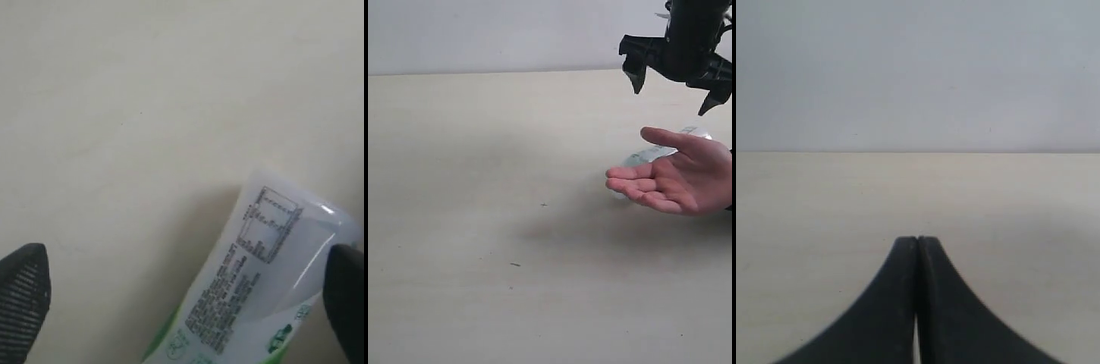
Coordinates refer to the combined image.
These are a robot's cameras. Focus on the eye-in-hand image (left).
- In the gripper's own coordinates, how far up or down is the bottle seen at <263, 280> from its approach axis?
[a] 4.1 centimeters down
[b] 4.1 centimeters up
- [a] 4.1 centimeters down
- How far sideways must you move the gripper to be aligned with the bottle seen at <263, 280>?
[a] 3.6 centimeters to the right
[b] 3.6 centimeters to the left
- [a] 3.6 centimeters to the right
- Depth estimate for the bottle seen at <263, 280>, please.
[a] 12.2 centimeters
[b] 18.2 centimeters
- [b] 18.2 centimeters
